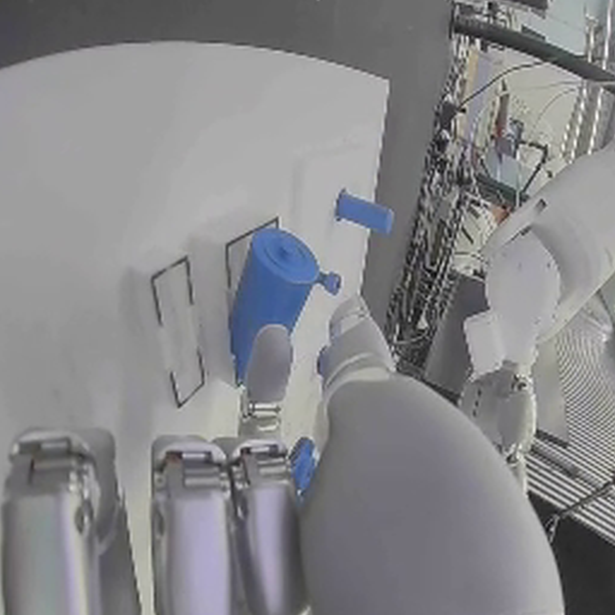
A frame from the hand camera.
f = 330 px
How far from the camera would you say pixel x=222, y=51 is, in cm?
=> The depth is 12.7 cm.
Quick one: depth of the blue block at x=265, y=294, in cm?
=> 14.6 cm or so.
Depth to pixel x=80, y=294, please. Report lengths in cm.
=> It's roughly 9.6 cm from the lens.
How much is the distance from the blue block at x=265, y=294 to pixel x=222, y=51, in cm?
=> Approximately 8.9 cm.
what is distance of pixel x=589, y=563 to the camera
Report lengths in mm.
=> I'd estimate 735 mm.
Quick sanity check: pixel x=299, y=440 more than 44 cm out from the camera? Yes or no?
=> no
